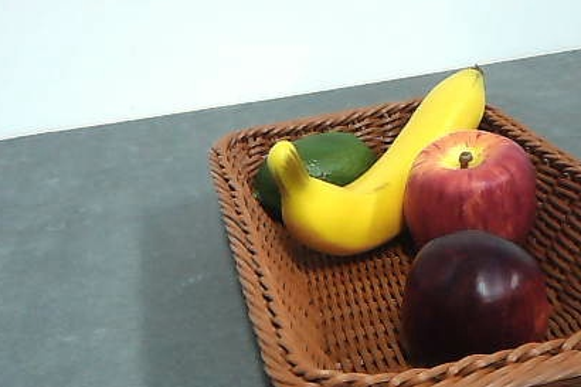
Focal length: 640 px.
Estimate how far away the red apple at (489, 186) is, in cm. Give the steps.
True size ≈ 6.6 cm
Opposite edges: (406, 188), (536, 185)
Apparent size = √((536 − 406)² + (188 − 185)²) = 130 px
Distance from the camera = focal length × true size ÷ apparent size = 640 × 6.6 ÷ 130 = 32.5 cm
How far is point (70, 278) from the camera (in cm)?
42.4
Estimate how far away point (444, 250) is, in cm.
27.9
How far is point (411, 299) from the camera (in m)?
0.28
